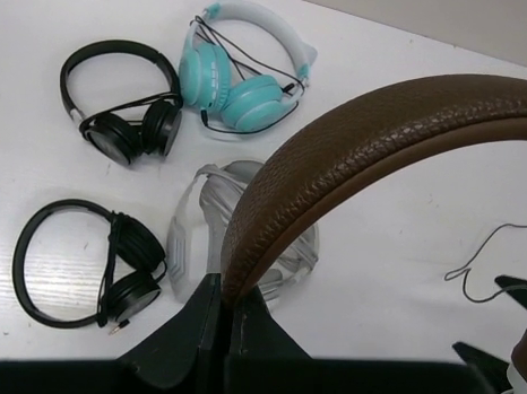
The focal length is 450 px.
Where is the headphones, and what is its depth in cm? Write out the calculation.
Location: (120, 139)
Endpoints: (69, 114), (179, 86)
Span in the image = √((179 - 69)² + (114 - 86)²) = 114 px
Real span ≈ 14.2 cm
Distance from the camera = focal length × real span / span in the image = 450 × 14.2 / 114 = 56.1 cm
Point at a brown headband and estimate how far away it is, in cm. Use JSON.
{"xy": [402, 124], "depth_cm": 9.6}
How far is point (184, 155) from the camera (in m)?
0.60
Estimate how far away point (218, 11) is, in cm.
61.9
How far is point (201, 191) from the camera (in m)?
0.53
